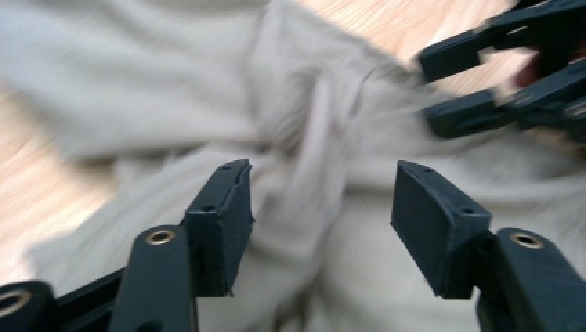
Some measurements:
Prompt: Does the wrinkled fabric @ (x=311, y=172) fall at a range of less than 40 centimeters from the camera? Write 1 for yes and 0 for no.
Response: 1

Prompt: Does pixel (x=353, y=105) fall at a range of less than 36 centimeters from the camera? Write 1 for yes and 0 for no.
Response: 1

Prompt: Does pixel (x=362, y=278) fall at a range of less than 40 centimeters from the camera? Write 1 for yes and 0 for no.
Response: 1

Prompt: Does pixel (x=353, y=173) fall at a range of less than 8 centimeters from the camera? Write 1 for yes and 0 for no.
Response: 0

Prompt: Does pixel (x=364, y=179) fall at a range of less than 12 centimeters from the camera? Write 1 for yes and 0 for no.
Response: 0

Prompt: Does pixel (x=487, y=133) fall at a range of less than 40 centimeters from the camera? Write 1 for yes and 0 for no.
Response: 1

